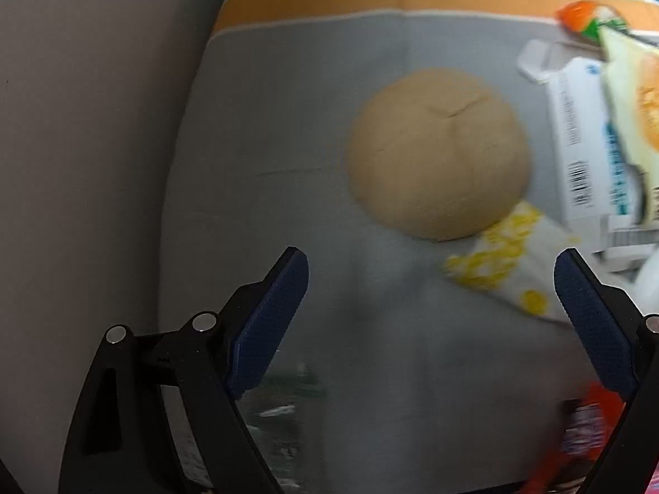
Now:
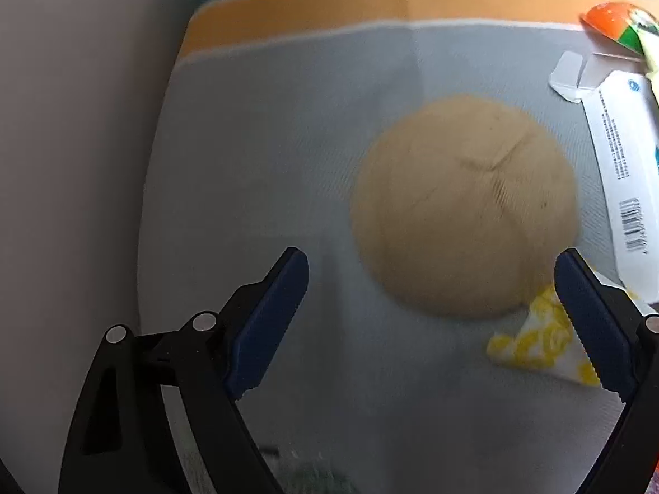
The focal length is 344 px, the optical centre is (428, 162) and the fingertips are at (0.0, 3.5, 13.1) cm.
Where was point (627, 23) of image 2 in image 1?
[591, 18]
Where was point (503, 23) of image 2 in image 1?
[486, 15]
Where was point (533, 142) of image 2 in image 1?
[489, 103]
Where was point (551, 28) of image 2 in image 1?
[529, 21]
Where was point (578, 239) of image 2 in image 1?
[528, 187]
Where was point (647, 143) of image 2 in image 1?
[598, 118]
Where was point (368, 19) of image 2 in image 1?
[371, 7]
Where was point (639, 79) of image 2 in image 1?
[599, 66]
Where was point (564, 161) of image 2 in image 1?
[518, 123]
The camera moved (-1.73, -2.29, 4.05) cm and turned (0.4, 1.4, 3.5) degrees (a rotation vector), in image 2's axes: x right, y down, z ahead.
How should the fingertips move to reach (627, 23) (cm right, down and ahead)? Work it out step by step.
Same point in image 1: (591, 18)
Lens distortion: too large to triangulate
Depth by eye ≈ 17.2 cm
Right of the camera ≈ 12.1 cm
Down from the camera ≈ -8.5 cm
From the fingertips = (right, down, depth) − fingertips = (12.1, -8.5, 17.2) − (0.0, 3.5, 13.1) = (12.1, -12.0, 4.1) cm
Is that point where the fingertips would close? no
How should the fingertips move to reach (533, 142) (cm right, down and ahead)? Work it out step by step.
Same point in image 1: (489, 103)
Lens distortion: small
Corrected for the turn = (489, 103) rotated by (-0.4, -1.4, -3.5) degrees = (477, 102)
Parallax in x = 477 − 533 = -56 px
Pixels from centre = 477 − 428 = 49 px
Depth = (focal length × move right − pixels from centre × move ahead) ÷ parallax = (344 × (-1.73) − 49 × 4.05) ÷ (-56) = (-595.12 − 198.45) ÷ (-56) = -793.57 ÷ (-56) = 14.2 cm
Right of the camera ≈ 4.5 cm
Down from the camera ≈ -0.8 cm
From the fingertips = (right, down, depth) − fingertips = (4.5, -0.8, 14.2) − (0.0, 3.5, 13.1) = (4.5, -4.3, 1.1) cm
Is that point where the fingertips would close? no
